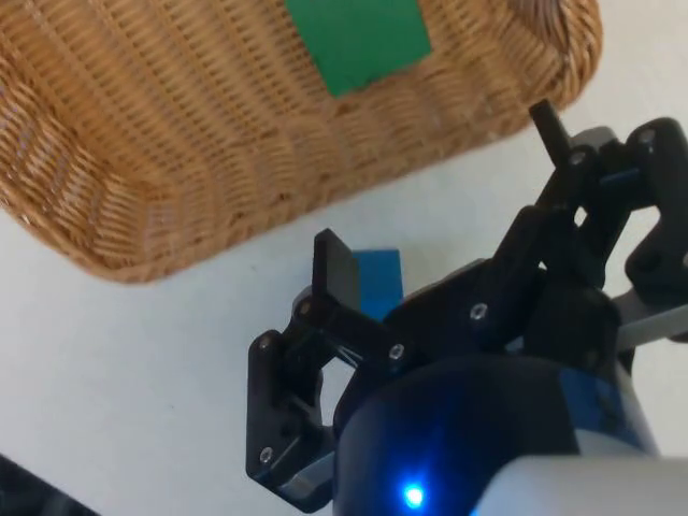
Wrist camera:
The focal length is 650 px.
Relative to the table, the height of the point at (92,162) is 1.8 cm.
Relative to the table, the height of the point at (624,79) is 0.0 cm.
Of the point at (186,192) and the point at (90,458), the point at (186,192) is higher.
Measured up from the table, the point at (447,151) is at 6.2 cm.
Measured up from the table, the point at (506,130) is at 6.7 cm.
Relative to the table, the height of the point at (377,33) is 7.2 cm.
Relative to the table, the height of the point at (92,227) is 4.4 cm.
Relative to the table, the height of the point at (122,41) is 1.5 cm.
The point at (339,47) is 7.1 cm above the table.
